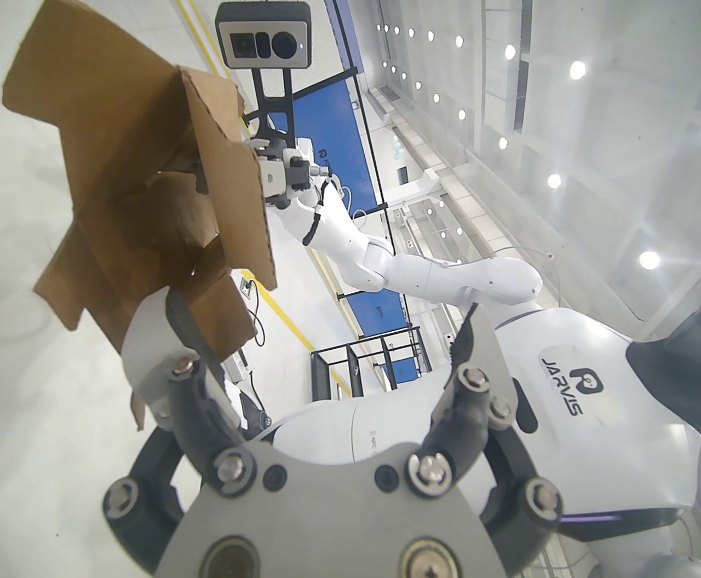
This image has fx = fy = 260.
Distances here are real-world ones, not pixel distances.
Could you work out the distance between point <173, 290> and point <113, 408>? 280 mm
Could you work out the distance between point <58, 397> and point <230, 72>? 3124 mm
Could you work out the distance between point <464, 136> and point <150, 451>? 6718 mm
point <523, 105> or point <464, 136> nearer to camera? point <523, 105>
